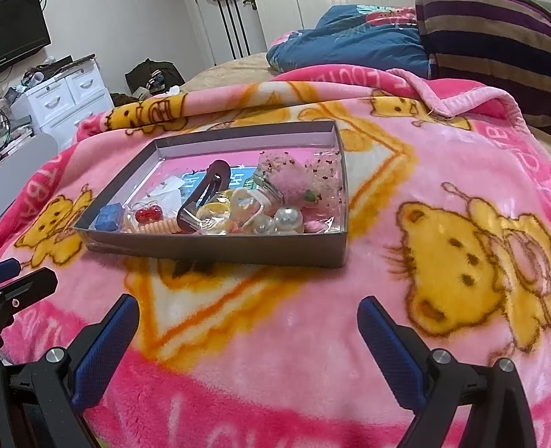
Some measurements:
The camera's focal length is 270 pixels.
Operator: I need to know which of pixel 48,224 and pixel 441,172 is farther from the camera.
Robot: pixel 48,224
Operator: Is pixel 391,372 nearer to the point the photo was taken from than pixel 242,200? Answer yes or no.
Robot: yes
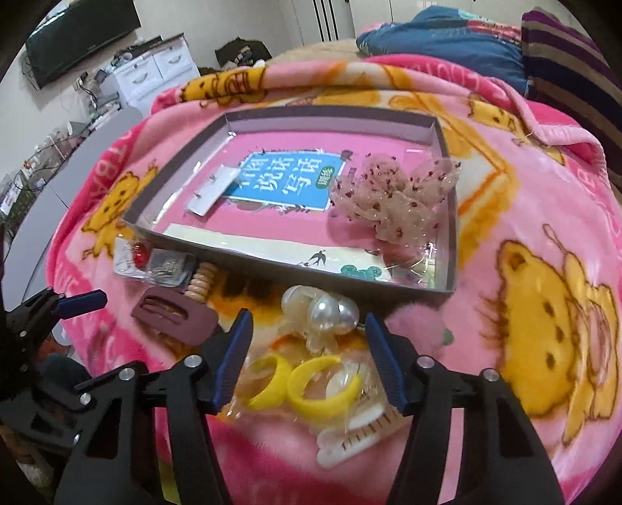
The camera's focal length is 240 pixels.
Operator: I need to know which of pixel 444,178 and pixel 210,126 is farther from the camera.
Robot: pixel 210,126
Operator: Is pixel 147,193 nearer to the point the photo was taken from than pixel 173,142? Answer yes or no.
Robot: yes
